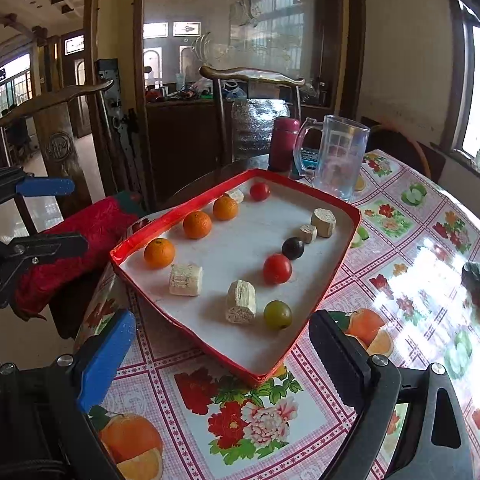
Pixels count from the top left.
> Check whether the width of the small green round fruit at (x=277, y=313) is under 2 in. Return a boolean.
true
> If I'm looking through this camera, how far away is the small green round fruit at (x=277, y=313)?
~7.6 in
